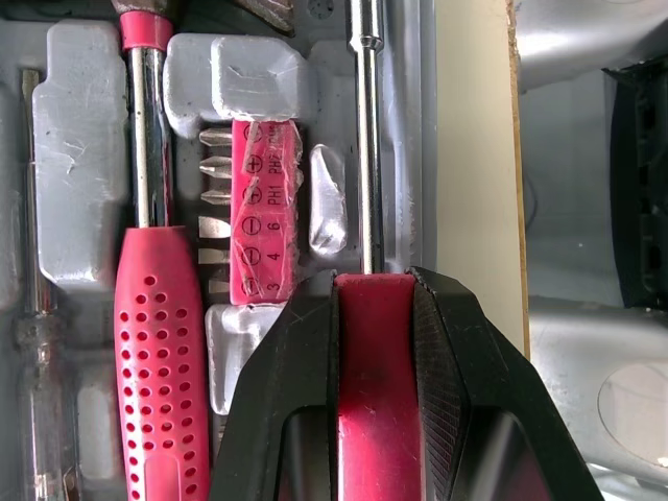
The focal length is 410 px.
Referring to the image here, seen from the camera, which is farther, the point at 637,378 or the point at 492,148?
the point at 637,378

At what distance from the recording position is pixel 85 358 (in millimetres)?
108

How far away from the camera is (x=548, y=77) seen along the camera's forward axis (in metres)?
0.279

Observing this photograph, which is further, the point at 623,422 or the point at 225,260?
the point at 623,422

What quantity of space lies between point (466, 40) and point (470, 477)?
122 millimetres

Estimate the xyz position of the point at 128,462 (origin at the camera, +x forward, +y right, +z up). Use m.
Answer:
(0.108, -0.055, -0.057)

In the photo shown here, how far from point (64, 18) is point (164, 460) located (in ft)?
0.387

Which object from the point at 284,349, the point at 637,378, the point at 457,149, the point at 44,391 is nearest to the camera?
the point at 284,349

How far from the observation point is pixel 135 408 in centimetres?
10.6

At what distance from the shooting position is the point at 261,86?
4.08 inches

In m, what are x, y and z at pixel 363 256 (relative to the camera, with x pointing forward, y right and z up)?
(0.104, 0.007, -0.002)

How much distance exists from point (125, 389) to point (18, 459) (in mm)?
28

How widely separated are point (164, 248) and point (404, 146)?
0.229ft

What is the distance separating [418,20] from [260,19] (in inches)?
1.72

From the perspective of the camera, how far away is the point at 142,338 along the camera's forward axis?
0.106 m

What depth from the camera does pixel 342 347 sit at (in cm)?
8.8

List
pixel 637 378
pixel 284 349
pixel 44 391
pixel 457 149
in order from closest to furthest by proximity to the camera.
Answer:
pixel 284 349
pixel 44 391
pixel 457 149
pixel 637 378

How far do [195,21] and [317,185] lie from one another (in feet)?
0.185

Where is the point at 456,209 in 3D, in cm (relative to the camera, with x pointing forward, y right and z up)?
(12.9, 3.8, 1.2)

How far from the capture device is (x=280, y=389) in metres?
0.062

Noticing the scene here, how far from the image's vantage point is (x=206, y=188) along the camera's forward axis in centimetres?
11.0

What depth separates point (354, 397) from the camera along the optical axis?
0.284ft

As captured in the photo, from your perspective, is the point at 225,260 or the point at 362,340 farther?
the point at 225,260
